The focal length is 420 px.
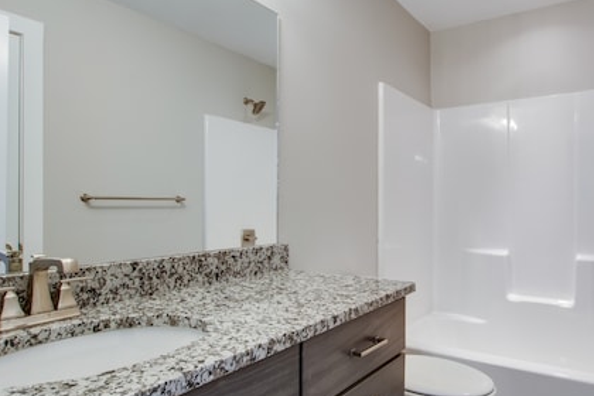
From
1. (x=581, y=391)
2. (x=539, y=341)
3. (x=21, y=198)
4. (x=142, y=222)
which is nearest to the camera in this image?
(x=21, y=198)

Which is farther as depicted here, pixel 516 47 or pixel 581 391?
pixel 516 47

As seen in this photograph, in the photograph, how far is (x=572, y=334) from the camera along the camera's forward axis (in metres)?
2.30

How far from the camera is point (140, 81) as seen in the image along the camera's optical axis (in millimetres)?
1270

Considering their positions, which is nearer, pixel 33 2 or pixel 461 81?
pixel 33 2

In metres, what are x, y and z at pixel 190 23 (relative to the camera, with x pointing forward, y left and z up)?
(1.40, 0.33, 0.55)

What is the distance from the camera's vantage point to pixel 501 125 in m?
2.61

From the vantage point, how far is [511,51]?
259cm

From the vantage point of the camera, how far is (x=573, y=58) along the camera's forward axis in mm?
2376

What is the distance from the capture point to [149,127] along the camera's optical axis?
1.29 m

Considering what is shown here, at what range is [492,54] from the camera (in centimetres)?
267

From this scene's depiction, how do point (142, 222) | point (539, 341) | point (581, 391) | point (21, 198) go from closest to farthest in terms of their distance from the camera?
point (21, 198), point (142, 222), point (581, 391), point (539, 341)

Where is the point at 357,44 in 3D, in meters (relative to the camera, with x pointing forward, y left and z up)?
(2.12, -0.31, 0.78)

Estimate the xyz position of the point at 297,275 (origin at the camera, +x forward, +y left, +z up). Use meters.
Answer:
(1.55, -0.01, -0.28)

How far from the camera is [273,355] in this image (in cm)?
82

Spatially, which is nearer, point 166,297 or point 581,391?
point 166,297

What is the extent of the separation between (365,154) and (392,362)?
1.21 metres

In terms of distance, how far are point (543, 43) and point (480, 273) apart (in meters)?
1.53

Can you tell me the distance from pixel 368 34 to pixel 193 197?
140 cm

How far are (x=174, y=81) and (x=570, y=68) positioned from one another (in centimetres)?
233

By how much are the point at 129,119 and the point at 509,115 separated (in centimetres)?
230

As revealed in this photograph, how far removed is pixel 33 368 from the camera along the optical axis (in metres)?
0.89

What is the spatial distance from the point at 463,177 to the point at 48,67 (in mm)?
2412
